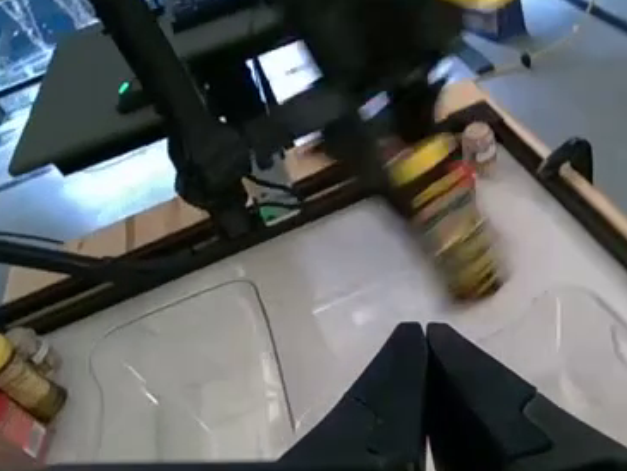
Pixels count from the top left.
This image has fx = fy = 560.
2m: is the point at (167, 224) farther than that from the camera? Answer: No
Of the point at (127, 45) and the point at (320, 81), which is a longer way from the camera? Reply in plain English. Answer: The point at (127, 45) is further.
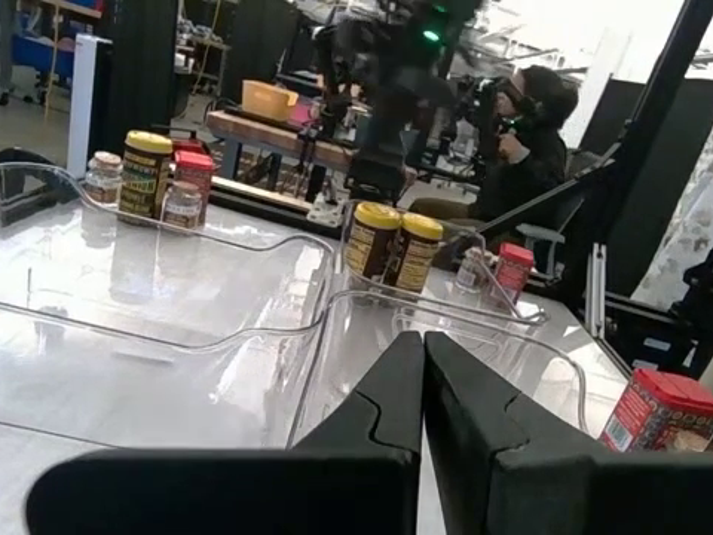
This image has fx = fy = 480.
0.4m: is the point at (489, 349) farther than that from the camera? Answer: Yes
Of the point at (69, 164) and the point at (502, 311), which is a longer way from the camera? Reply in plain English. Answer: The point at (69, 164) is further.
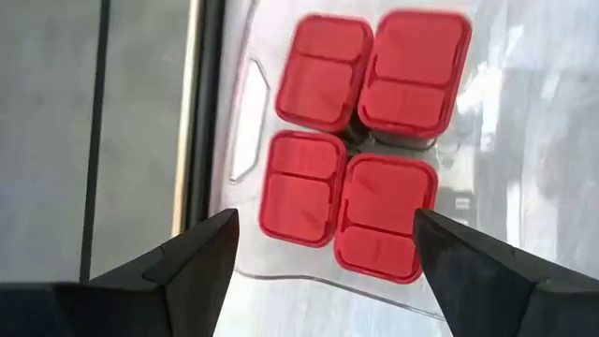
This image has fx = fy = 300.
0.56m: is the point at (199, 188) farther than that from the camera? Answer: No
